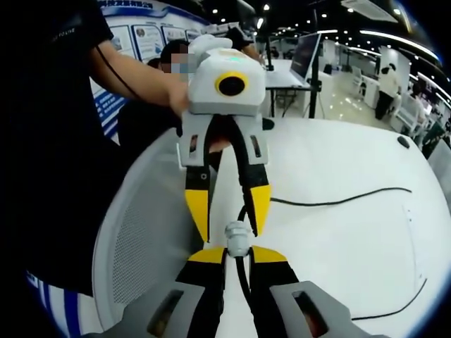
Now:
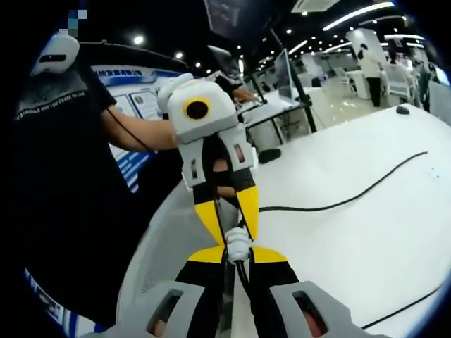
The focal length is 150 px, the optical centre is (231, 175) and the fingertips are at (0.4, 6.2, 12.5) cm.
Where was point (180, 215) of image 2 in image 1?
[156, 175]
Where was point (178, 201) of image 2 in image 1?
[155, 160]
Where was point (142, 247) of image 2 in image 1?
[116, 206]
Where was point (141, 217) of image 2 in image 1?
[117, 171]
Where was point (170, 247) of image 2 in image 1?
[143, 209]
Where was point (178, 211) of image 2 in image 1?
[155, 170]
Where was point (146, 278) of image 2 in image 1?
[119, 240]
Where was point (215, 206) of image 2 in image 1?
[208, 196]
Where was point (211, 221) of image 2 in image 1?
[198, 207]
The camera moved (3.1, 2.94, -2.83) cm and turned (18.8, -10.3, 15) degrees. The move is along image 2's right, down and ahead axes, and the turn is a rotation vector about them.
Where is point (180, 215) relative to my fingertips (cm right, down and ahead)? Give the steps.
Same point in image 1: (156, 175)
Lens distortion: too large to triangulate
Depth: about 30.9 cm
Right of the camera: about -11.4 cm
Down from the camera: about 9.0 cm
From the fingertips = (right, down, depth) - fingertips = (-11.4, 9.0, 30.9) - (0.4, 6.2, 12.5) = (-11.8, 2.8, 18.4) cm
If I closed now, would that point be between the fingertips? no
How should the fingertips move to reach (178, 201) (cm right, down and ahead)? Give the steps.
Same point in image 1: (155, 160)
Lens distortion: too large to triangulate
Depth: about 32.5 cm
Right of the camera: about -12.3 cm
Down from the camera: about 6.1 cm
From the fingertips = (right, down, depth) - fingertips = (-12.3, 6.1, 32.5) - (0.4, 6.2, 12.5) = (-12.7, -0.1, 20.0) cm
If I closed now, would that point be between the fingertips? no
